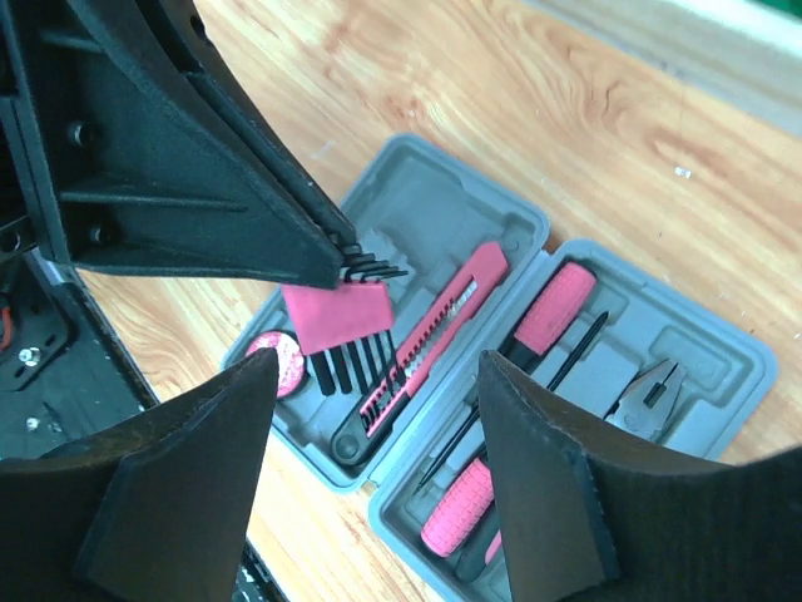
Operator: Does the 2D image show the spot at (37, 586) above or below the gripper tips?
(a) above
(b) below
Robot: (b) below
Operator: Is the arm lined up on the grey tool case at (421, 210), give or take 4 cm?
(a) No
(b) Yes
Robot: (a) No
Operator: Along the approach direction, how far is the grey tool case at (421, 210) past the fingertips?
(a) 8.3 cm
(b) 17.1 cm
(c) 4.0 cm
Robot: (b) 17.1 cm
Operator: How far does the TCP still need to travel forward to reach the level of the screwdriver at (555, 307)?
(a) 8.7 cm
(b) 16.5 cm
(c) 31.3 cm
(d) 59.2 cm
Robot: (a) 8.7 cm
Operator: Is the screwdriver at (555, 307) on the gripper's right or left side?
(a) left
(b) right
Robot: (b) right
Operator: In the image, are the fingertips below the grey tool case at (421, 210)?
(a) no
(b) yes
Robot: (b) yes
